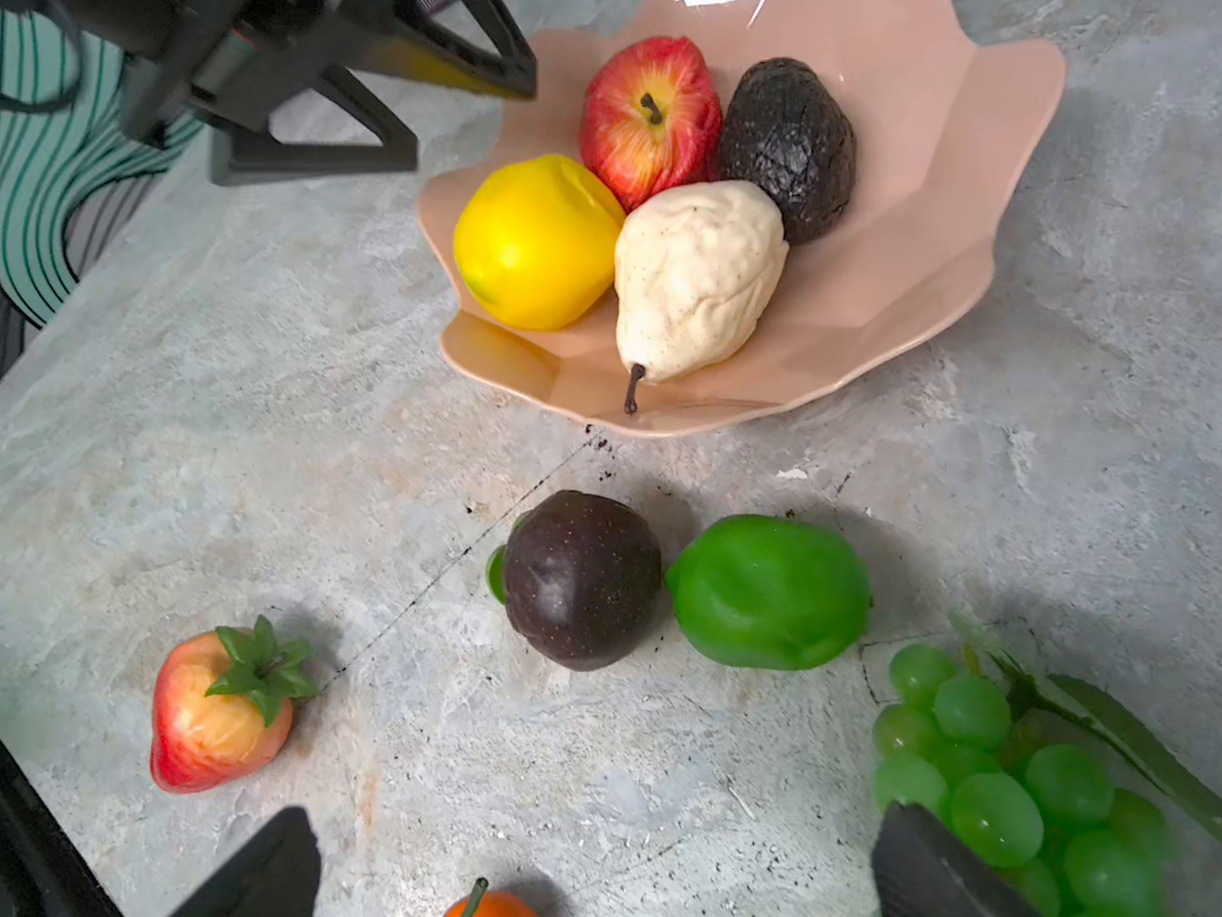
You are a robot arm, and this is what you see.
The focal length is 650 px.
If the strawberry at column 219, row 711 were moved to exactly where the grapes at column 1025, row 803 is, would it look smaller in the photo?
No

The strawberry at column 219, row 711 lands on which side, right or left, if the image is flipped top-to-bottom?
Left

The strawberry at column 219, row 711 sits toward which compass direction, east or west, if this photo was taken with the camera level and looking north?
West

If depth is the z coordinate along the optical axis, pointing away from the lens, is the depth of the strawberry at column 219, row 711 lower than that of the grapes at column 1025, row 803?
No

To carry the grapes at column 1025, row 803 over to the dark fruit at column 579, row 581, should the arm head toward the left side of the frame?
Yes

